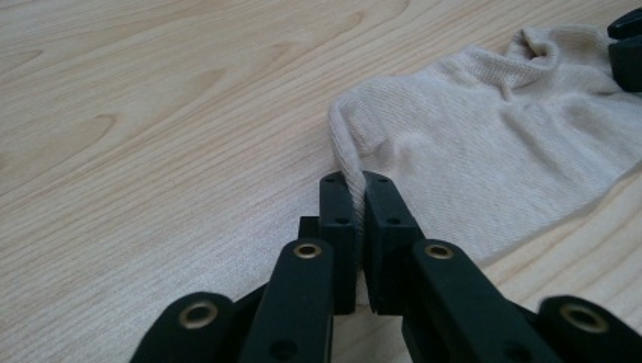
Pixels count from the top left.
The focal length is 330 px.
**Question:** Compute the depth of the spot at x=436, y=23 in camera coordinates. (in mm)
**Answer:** 175 millimetres.

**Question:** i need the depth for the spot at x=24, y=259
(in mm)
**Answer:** 106 millimetres.

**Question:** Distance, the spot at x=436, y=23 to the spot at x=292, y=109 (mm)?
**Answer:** 98 millimetres.

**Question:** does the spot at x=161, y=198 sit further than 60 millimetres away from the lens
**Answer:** Yep.

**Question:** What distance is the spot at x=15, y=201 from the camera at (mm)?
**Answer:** 117 millimetres.

